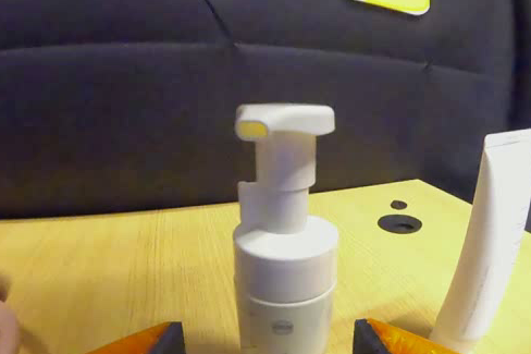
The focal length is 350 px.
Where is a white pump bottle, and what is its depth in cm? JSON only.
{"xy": [284, 239], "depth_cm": 12.2}
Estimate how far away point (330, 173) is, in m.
0.483
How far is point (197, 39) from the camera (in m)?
0.342
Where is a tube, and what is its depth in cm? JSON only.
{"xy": [511, 146], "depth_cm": 14.2}
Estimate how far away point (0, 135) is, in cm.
30.7
